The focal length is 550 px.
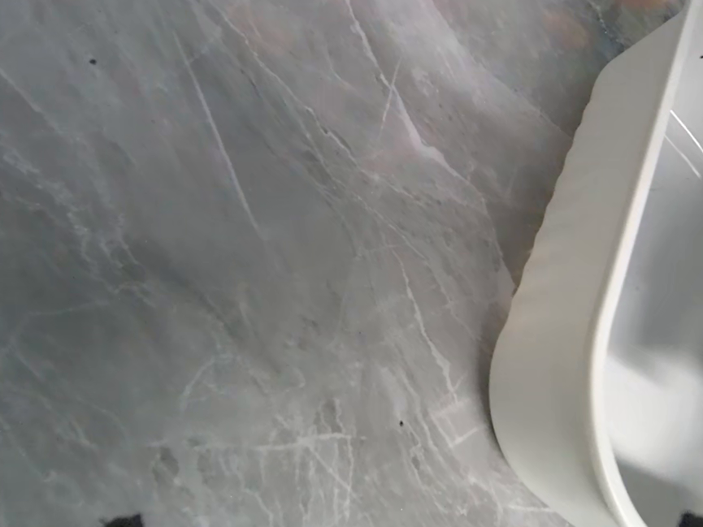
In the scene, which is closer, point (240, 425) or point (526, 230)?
point (240, 425)

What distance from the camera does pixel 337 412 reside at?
0.187 meters

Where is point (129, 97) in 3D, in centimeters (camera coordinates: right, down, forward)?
(-6.7, -4.8, 17.5)

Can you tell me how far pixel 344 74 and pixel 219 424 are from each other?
12.5 centimetres

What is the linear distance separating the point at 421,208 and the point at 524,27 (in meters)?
0.118

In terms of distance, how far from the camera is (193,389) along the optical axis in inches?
6.68

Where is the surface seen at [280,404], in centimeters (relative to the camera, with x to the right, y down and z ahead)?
(-2.1, 4.2, 18.0)

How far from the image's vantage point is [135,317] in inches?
6.54

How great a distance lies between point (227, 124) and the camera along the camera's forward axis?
0.187 meters

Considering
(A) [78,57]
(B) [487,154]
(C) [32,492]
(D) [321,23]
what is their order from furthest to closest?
(B) [487,154]
(D) [321,23]
(A) [78,57]
(C) [32,492]

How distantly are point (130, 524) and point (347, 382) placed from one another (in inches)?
3.86

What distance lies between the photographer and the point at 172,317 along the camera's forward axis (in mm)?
170

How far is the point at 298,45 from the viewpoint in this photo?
203 mm

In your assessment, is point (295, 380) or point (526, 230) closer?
point (295, 380)

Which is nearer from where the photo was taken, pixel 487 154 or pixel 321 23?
pixel 321 23

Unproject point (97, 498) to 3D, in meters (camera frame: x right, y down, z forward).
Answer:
(-0.065, 0.058, 0.156)

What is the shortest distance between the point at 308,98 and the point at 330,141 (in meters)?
0.017

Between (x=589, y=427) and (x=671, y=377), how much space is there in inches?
5.83

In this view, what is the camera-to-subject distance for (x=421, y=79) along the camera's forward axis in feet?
0.741

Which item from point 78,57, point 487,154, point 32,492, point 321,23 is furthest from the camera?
point 487,154

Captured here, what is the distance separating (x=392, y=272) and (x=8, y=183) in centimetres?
11.9

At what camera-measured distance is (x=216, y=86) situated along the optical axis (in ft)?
0.615

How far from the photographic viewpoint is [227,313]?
0.581ft
